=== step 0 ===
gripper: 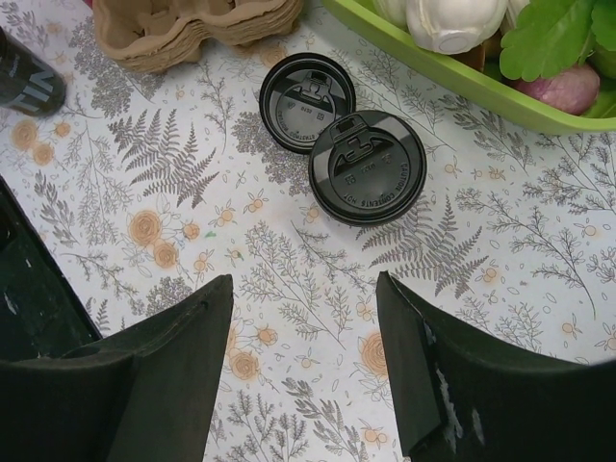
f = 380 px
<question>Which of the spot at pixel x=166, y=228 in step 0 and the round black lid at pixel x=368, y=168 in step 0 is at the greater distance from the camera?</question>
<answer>The spot at pixel x=166, y=228 in step 0</answer>
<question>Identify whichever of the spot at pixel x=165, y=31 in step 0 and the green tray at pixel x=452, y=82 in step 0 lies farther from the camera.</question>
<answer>The spot at pixel x=165, y=31 in step 0</answer>
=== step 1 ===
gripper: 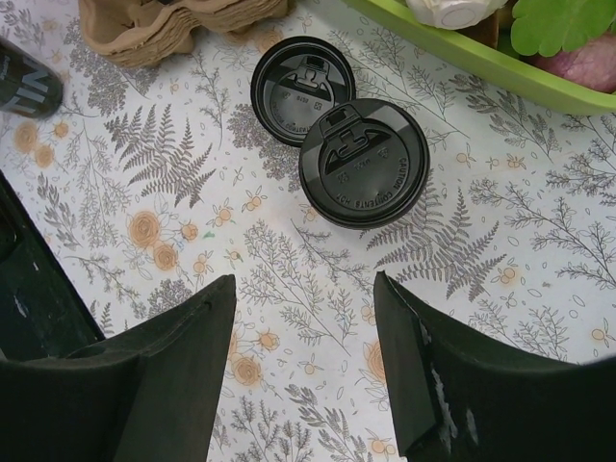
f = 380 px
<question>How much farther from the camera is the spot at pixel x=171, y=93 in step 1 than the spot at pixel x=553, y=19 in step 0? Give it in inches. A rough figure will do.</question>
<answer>7 inches</answer>
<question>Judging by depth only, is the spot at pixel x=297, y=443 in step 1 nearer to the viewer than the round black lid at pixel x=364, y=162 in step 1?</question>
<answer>Nope</answer>
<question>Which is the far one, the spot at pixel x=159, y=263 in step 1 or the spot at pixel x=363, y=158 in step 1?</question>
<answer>The spot at pixel x=159, y=263 in step 1</answer>
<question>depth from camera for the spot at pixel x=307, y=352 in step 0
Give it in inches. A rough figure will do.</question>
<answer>15 inches</answer>
